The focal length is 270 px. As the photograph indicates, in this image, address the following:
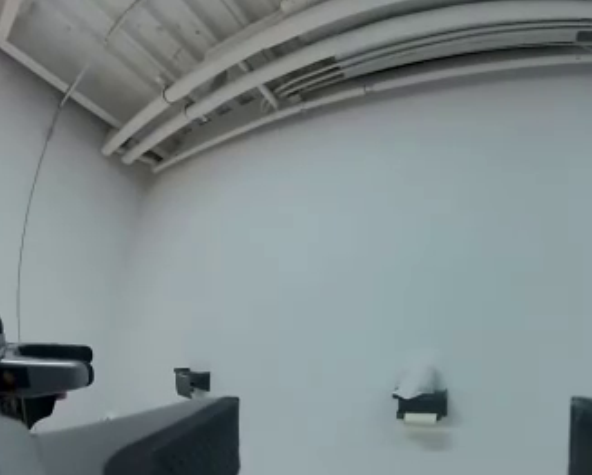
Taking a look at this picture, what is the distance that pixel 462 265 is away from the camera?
79.3 centimetres

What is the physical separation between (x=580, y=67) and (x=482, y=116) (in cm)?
62.1

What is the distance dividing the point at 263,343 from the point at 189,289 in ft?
2.114

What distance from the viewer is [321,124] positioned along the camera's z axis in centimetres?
143.6

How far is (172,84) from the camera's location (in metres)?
1.474

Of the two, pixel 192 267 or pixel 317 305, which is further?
pixel 192 267

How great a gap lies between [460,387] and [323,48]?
1450 millimetres

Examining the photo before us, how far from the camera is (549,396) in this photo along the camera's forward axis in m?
0.488

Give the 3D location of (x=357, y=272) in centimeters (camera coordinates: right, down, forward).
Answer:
(22.9, 13.4, 101.6)

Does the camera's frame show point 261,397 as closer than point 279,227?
Yes

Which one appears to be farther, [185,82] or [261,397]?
[185,82]

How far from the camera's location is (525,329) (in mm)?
603

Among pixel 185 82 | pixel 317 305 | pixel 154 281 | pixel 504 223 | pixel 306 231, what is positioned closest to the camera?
pixel 504 223

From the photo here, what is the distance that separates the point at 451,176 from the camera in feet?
3.034

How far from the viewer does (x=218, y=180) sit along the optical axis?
1784mm

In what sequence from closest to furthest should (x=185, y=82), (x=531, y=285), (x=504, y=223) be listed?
(x=531, y=285) < (x=504, y=223) < (x=185, y=82)

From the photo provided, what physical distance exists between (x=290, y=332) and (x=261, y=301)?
214 millimetres

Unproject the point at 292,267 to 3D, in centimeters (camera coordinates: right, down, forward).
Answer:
(-1.8, 12.8, 120.7)

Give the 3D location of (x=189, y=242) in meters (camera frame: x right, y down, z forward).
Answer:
(-0.653, 0.021, 1.737)

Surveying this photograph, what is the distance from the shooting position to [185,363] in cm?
143.3

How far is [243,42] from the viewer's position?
1188 millimetres

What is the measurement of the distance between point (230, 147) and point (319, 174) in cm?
81.4

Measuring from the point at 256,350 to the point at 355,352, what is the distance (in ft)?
1.558
